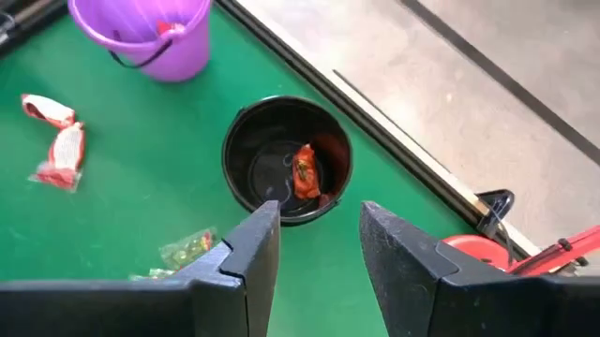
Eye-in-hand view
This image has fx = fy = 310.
**which way to nudge the arm for the black cup, left or right**
left

**How far should the end effector advance along its axis to be level with the black cup (centimeters)?**
30.8

